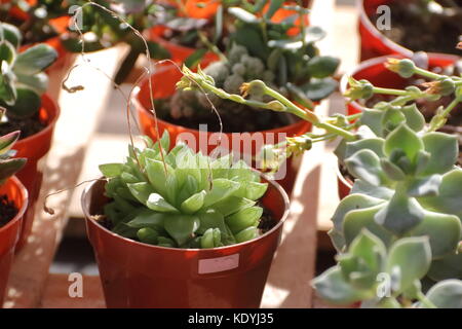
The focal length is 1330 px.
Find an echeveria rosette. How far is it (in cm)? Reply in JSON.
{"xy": [182, 197], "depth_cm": 67.8}
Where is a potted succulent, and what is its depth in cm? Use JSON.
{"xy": [183, 229], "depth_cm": 66.6}
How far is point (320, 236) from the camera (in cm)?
83.5
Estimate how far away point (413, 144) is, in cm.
58.6
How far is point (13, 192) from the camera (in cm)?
72.5
